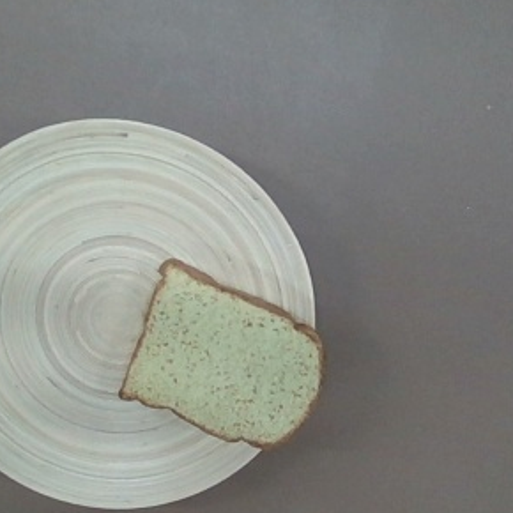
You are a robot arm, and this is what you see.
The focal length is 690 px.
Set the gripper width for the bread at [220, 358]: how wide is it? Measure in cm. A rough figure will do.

14

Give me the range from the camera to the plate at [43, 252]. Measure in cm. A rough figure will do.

52

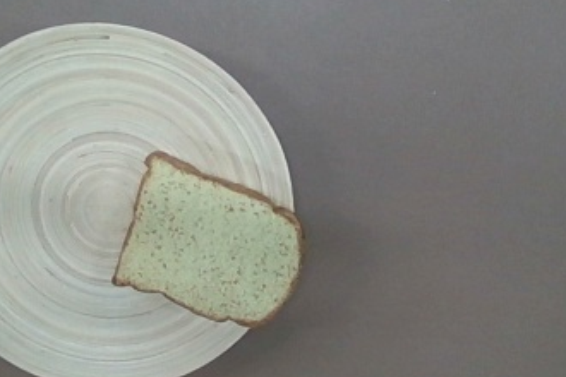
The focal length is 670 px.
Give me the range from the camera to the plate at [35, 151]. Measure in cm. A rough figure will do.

54

